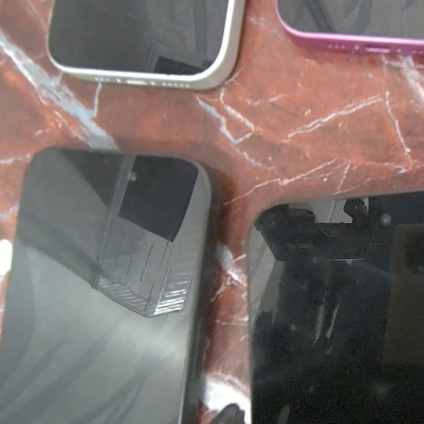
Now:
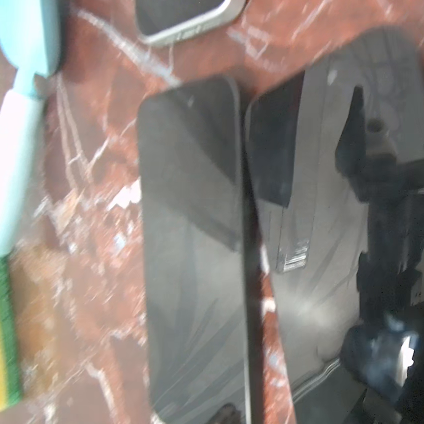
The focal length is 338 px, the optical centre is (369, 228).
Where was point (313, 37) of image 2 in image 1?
[314, 147]
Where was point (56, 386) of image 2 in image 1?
out of view
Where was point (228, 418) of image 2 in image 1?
on the gripper
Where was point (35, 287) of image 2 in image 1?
out of view
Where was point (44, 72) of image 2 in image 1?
out of view
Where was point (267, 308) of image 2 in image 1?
out of view
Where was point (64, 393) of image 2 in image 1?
out of view
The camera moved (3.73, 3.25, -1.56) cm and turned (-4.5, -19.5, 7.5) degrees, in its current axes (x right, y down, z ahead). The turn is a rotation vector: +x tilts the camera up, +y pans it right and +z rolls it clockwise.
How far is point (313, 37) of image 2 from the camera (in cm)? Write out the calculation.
Same point in image 1: (314, 147)
Lens distortion: small, but non-square pixels can throw off triangulation
Depth ≈ 12.7 cm
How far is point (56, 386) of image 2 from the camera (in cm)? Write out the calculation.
Same point in image 1: out of view, so can't triangulate
Depth ≈ 23.2 cm
